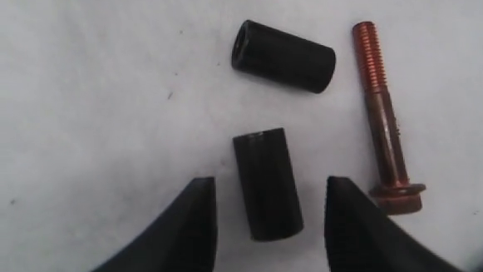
nearer the camera, the black sleeve or the copper bolt ... The black sleeve.
the black sleeve est. width ... 1.7 cm.
the black sleeve major axis length ... 3.3 cm.
